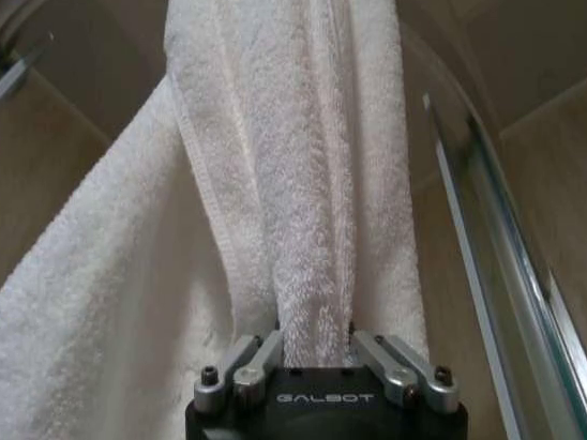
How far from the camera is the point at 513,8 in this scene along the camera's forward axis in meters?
0.797

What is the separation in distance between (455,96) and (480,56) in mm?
573

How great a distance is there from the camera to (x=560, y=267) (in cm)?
75.0

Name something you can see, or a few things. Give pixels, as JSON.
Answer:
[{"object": "towel", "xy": [292, 167]}]

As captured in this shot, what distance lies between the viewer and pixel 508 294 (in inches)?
12.39

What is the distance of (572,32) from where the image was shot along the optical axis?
2.642 ft

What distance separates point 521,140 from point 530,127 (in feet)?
0.106

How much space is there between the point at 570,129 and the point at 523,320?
0.773 metres

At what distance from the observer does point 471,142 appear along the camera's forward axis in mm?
389

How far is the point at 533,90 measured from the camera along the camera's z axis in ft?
2.875

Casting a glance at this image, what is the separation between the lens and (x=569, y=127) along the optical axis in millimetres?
854

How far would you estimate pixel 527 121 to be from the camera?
0.899 metres

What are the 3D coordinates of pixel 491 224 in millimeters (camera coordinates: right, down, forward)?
(204, 3, 353)

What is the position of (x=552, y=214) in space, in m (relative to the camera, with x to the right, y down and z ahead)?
(0.605, -0.010, 0.796)
